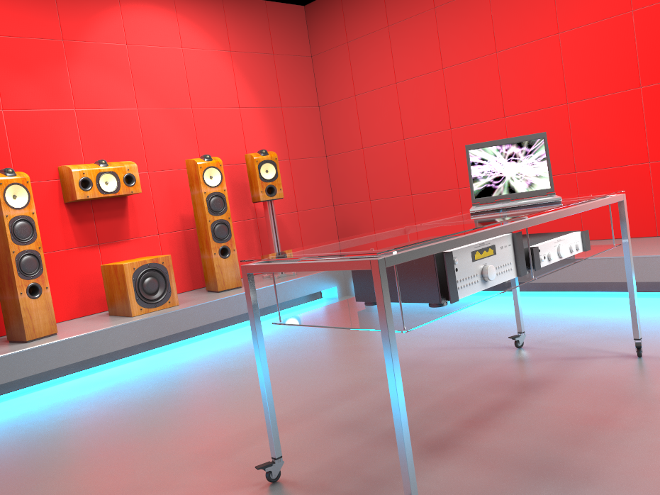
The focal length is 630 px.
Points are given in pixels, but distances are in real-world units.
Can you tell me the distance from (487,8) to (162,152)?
2.78m

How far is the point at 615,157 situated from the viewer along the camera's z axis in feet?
14.3

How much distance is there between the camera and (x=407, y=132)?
557 cm

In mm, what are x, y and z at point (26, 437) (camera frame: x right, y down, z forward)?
(-1323, 830, 2725)

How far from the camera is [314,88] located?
20.5 feet

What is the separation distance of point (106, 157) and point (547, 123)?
3.30 m

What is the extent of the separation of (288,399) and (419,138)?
11.0 feet

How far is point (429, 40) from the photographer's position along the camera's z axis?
17.3ft

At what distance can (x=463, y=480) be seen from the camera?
5.81ft

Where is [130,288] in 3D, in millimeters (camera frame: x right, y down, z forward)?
(-1319, 270, 4142)

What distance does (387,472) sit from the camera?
1888mm

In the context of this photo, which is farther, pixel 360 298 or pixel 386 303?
pixel 360 298

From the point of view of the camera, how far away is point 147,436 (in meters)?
2.52

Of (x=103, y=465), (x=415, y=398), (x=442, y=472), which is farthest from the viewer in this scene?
(x=415, y=398)

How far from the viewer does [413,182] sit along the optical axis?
562cm

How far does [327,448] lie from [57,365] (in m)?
2.16

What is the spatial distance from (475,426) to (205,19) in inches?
175

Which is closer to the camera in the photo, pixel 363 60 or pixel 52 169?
pixel 52 169

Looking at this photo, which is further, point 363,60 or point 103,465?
point 363,60

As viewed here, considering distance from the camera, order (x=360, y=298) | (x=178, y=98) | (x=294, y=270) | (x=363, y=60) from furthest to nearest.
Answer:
(x=363, y=60) > (x=178, y=98) > (x=360, y=298) > (x=294, y=270)

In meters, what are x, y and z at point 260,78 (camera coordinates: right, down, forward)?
(-0.64, -1.56, 5.78)

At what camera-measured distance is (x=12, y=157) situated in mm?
4239

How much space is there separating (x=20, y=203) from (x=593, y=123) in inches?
151
